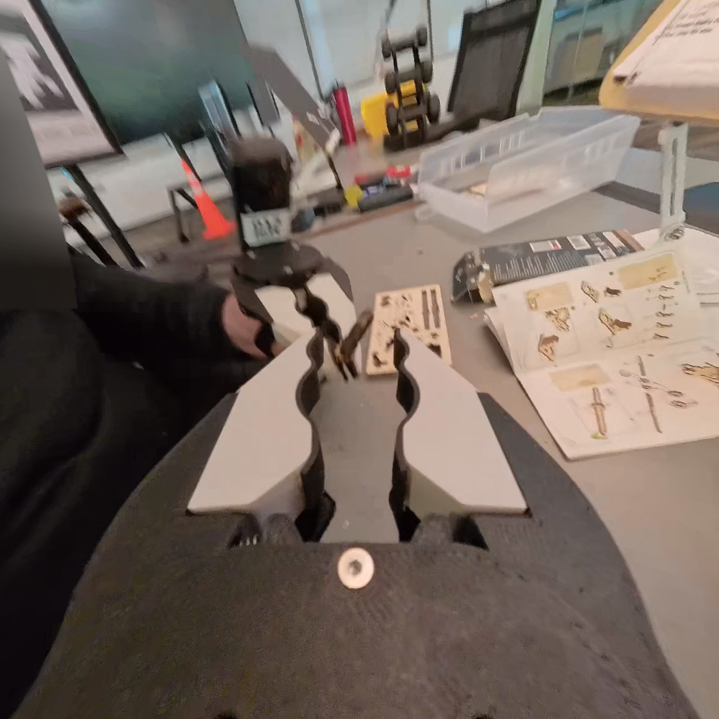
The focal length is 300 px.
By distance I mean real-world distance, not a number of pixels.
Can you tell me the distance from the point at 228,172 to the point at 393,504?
0.269 m

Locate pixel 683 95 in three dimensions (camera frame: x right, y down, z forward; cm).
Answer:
(25.6, -20.8, 23.8)

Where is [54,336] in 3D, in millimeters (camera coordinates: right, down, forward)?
(-244, -18, 241)

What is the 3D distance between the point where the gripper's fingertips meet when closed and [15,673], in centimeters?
28.1

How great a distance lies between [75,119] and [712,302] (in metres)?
1.142

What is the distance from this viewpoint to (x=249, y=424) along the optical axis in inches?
3.20

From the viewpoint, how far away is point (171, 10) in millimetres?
2493

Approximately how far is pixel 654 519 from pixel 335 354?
0.734ft

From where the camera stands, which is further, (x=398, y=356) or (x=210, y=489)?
(x=398, y=356)

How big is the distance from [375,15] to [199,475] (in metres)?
5.535

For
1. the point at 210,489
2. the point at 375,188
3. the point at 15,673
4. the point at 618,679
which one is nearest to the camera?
the point at 618,679

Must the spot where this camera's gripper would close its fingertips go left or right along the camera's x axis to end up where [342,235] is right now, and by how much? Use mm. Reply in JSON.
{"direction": "left", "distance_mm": 39}

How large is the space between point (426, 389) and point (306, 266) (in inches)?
7.62

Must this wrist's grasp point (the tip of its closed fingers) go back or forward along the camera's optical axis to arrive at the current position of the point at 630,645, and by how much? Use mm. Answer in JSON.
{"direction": "back", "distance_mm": 108}

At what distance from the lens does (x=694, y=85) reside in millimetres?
227

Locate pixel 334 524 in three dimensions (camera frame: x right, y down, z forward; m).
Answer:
(-0.019, 0.127, 0.233)

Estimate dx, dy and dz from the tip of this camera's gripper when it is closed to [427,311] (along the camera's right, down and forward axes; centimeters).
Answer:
(8.7, -4.7, 23.8)

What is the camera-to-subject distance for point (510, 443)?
0.252 feet

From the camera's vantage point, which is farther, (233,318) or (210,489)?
(233,318)

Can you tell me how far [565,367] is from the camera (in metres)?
0.281

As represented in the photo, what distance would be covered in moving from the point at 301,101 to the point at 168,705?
1208mm

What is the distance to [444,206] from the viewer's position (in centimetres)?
57.6

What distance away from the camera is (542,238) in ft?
1.499

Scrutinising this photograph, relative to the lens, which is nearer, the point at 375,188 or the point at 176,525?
the point at 176,525

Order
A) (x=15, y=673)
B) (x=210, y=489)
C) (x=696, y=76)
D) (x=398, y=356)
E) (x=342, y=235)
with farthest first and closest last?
(x=342, y=235) > (x=696, y=76) > (x=15, y=673) > (x=398, y=356) > (x=210, y=489)

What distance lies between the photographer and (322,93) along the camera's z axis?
4062 millimetres

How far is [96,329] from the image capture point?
0.330 meters
